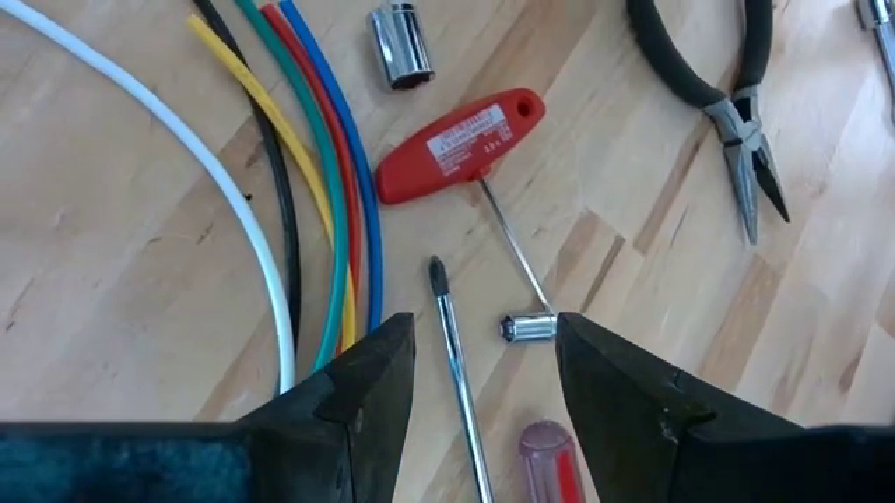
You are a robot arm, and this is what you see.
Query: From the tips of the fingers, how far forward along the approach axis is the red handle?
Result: 72 millimetres in the pointing direction.
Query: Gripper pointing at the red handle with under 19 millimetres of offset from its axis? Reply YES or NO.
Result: NO
